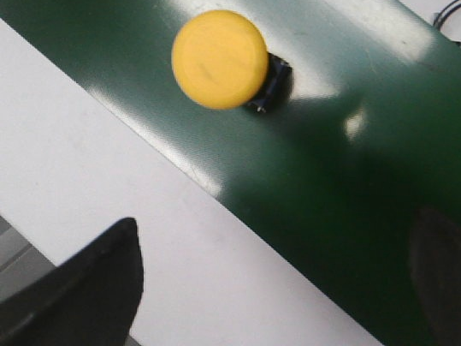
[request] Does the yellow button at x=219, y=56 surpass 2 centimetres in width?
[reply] yes
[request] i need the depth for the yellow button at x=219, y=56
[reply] 16 centimetres
